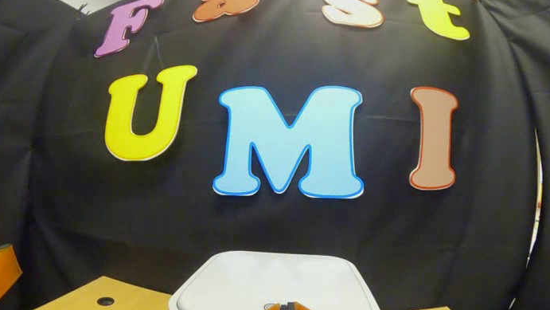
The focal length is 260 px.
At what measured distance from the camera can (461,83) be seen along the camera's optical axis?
55.1 cm

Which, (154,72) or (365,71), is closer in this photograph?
(365,71)

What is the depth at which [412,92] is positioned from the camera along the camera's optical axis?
56.0 centimetres

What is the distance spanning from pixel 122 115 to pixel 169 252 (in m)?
0.456

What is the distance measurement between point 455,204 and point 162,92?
2.818 feet

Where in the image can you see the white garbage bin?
[274, 293]

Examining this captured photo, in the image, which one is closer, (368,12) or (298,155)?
(298,155)

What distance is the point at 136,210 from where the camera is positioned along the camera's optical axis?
61.3 cm

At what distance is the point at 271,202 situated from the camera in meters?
0.565

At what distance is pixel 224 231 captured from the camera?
581 mm

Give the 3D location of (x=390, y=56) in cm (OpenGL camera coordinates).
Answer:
(29.7, 31.4, -58.2)

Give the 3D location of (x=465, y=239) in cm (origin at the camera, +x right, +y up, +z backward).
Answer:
(53.8, -24.2, -52.5)

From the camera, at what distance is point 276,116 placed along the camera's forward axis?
0.576 meters

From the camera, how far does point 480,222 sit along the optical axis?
516 mm

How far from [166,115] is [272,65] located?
0.994 ft

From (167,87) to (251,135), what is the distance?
293mm

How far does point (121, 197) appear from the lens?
62.0 cm
